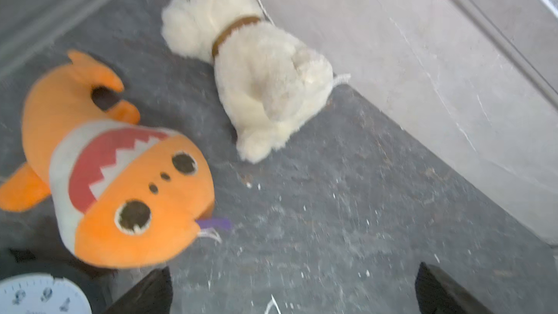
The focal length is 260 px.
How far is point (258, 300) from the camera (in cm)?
29.3
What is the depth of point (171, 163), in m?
0.218
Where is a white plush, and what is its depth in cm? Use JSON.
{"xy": [276, 83], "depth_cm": 27.3}
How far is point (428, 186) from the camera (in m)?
0.519
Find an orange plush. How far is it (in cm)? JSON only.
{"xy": [125, 176], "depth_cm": 19.5}
